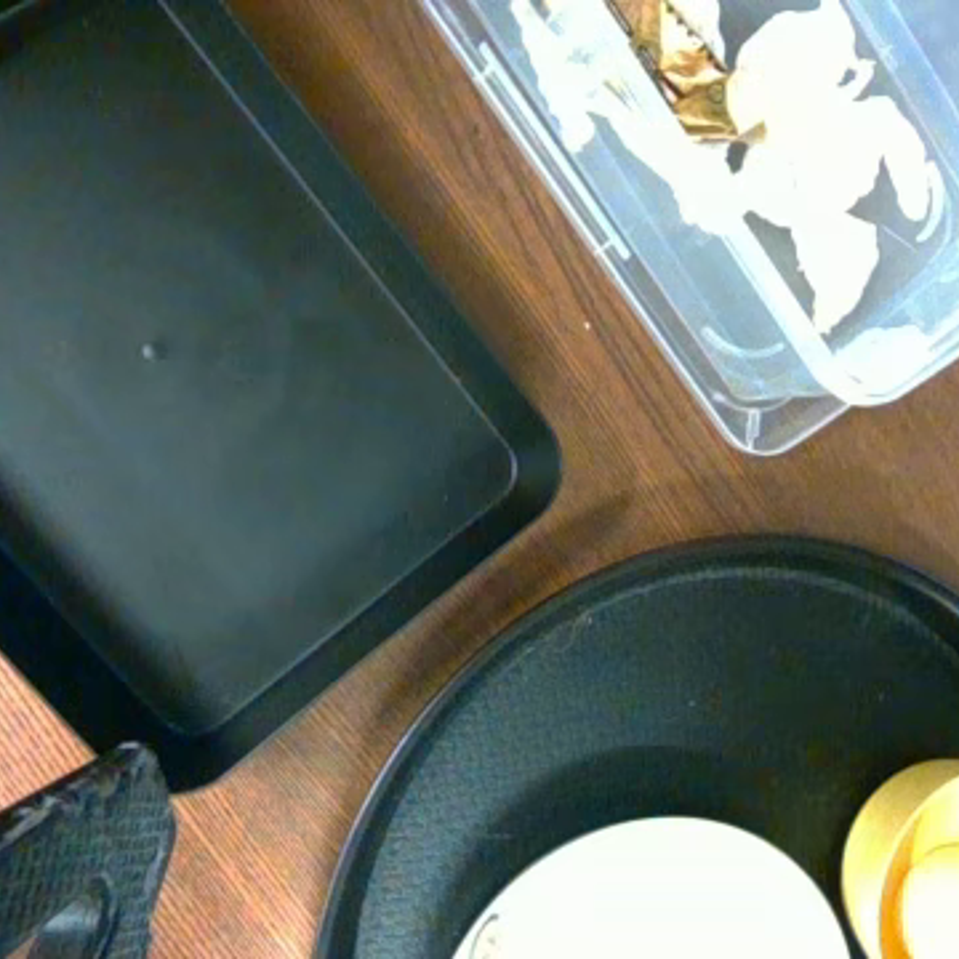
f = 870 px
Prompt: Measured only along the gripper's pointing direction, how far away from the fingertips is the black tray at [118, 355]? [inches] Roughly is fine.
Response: 9 in

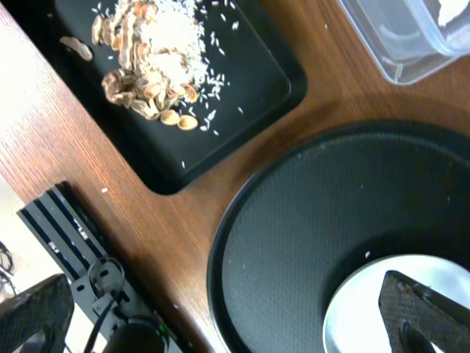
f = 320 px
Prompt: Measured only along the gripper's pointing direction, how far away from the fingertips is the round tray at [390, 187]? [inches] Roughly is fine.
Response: 9 in

